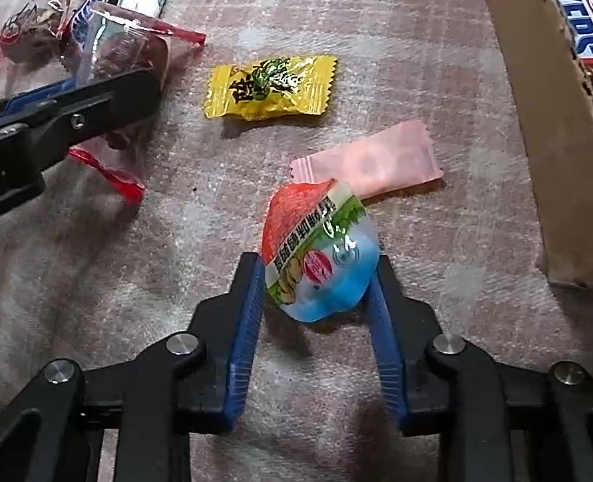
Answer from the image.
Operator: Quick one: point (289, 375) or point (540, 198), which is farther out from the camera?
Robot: Point (289, 375).
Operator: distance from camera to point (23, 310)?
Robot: ~6.8 inches.
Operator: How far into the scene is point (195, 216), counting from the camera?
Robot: ~5.9 inches.
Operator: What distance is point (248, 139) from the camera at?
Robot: ~5.8 inches.
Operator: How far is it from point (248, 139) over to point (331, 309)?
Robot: ~2.8 inches.
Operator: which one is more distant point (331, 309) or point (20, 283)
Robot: Point (20, 283).
